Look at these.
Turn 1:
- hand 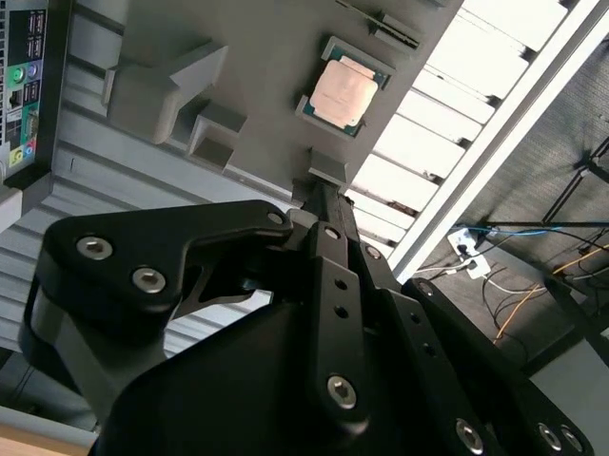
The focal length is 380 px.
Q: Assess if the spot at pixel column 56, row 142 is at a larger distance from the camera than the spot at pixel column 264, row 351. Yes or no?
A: Yes
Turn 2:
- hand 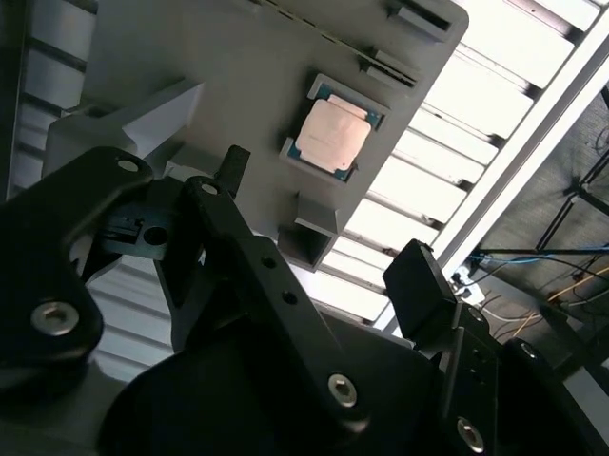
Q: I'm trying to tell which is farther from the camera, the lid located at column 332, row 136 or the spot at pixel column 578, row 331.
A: spot at pixel column 578, row 331
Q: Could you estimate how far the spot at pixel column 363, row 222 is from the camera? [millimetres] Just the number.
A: 316
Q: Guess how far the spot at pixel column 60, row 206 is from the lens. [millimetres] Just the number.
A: 75
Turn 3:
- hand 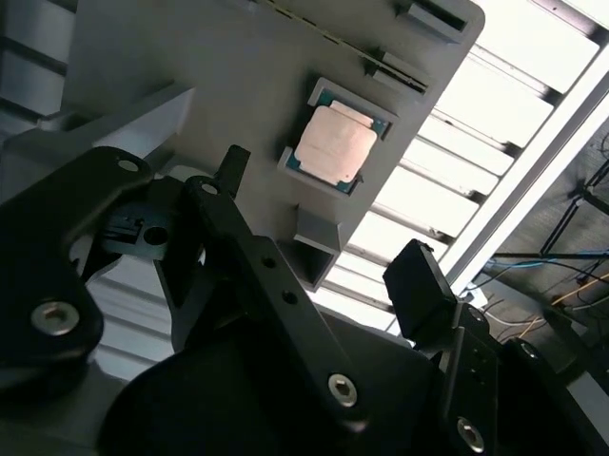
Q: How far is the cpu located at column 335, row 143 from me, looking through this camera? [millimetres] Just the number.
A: 238
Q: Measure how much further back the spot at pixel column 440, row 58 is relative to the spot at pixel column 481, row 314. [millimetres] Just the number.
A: 107
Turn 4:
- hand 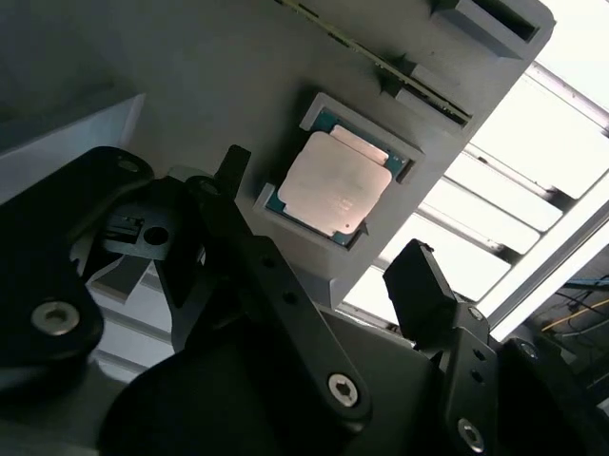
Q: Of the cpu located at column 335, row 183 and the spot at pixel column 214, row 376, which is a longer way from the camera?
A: cpu located at column 335, row 183
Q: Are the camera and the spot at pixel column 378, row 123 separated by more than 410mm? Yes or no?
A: No
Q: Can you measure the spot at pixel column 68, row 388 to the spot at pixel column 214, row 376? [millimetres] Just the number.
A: 21
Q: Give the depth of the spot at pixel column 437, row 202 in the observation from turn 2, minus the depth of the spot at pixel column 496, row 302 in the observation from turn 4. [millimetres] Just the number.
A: 74
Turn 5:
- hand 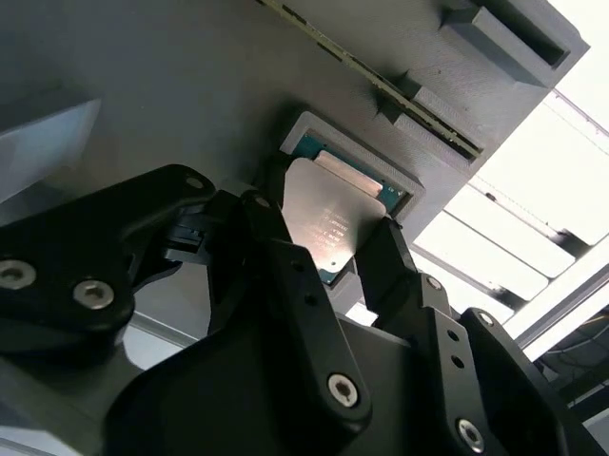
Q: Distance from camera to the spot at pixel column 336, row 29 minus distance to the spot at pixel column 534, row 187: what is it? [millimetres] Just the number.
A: -34
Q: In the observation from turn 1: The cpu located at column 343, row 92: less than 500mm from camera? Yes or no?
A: Yes
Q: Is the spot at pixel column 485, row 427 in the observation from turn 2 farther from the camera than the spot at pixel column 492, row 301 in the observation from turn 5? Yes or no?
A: No
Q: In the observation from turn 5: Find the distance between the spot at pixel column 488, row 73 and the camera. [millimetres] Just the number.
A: 137
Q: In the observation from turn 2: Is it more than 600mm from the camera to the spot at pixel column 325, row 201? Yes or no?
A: No
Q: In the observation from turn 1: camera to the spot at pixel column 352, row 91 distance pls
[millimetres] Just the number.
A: 287
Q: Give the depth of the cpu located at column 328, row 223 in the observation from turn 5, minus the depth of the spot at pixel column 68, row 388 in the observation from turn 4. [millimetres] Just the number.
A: 91
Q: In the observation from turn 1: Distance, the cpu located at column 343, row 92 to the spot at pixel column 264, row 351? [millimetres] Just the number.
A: 253
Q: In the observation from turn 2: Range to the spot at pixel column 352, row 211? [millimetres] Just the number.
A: 305
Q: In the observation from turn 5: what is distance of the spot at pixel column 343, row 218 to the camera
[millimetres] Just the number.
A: 146
